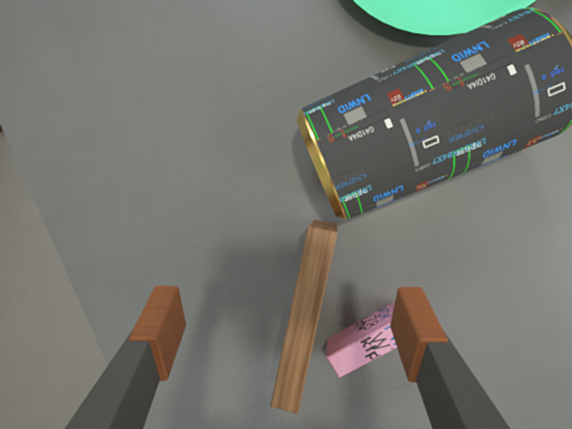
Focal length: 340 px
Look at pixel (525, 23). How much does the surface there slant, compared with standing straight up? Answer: around 53 degrees
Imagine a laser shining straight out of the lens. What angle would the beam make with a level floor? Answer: around 82 degrees
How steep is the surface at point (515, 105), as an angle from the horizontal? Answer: around 21 degrees
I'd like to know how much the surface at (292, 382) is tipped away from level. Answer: around 0 degrees
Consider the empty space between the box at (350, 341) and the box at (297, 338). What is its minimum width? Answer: around 1.0 cm
